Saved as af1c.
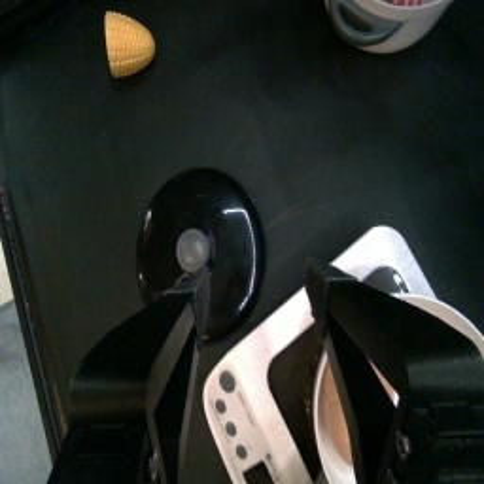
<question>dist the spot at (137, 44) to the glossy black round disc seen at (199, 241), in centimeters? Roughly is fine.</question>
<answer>15</answer>
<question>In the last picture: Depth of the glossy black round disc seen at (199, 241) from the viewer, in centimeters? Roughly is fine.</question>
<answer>24</answer>
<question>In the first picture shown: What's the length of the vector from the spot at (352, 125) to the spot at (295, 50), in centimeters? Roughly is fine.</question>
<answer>7</answer>
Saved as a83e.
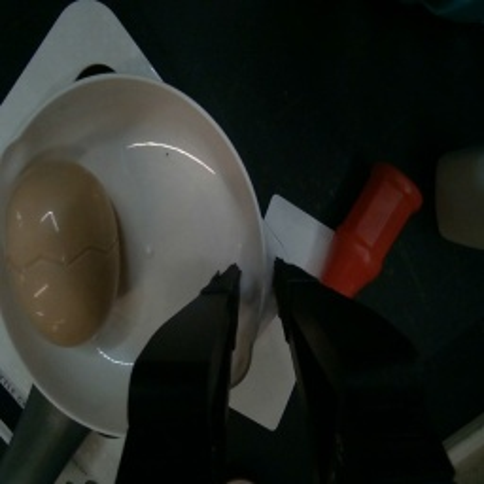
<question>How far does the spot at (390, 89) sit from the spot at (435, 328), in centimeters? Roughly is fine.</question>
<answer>11</answer>
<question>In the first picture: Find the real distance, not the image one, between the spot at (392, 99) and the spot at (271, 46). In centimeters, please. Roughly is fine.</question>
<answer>11</answer>
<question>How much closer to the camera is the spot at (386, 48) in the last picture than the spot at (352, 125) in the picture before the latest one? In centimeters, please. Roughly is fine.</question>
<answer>9</answer>
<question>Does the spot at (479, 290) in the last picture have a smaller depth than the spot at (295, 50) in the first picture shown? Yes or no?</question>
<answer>Yes</answer>
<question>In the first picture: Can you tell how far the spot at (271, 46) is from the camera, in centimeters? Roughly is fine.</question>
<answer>27</answer>
